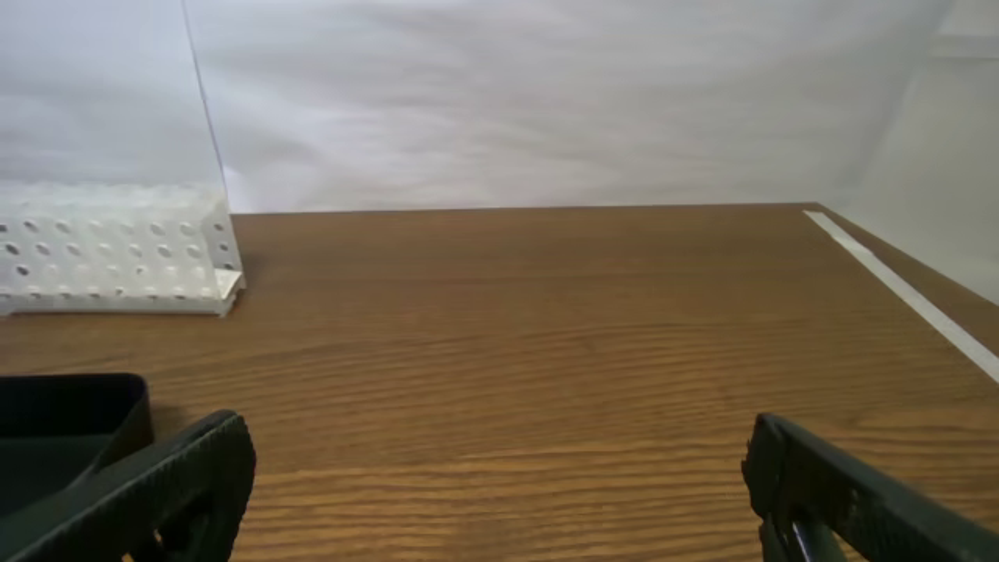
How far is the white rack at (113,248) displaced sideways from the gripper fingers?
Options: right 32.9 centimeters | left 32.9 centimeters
left 32.9 centimeters
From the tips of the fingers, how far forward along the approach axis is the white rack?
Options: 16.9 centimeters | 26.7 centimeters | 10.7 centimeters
26.7 centimeters
